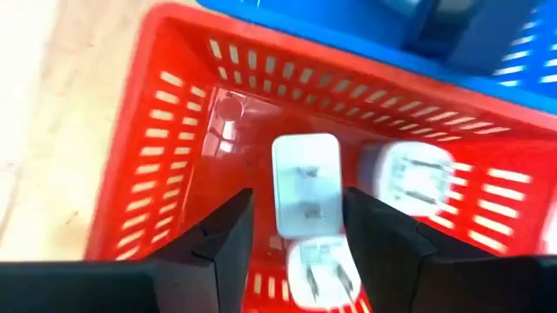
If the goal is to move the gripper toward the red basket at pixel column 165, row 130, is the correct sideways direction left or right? Left.
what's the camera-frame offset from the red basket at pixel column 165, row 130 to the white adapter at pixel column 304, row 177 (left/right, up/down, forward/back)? 54 millimetres right, 18 millimetres down and 12 millimetres back.
